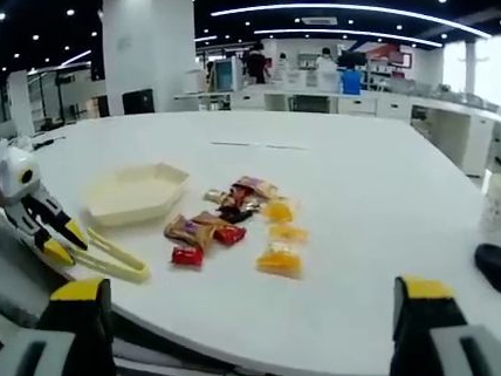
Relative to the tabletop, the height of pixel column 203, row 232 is two centimetres.
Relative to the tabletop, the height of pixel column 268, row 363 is zero centimetres.
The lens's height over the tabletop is twenty-one centimetres.
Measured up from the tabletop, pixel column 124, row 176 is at two centimetres.
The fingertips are ten centimetres off the tabletop.
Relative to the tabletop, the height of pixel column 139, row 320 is zero centimetres.
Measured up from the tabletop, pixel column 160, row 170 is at two centimetres.
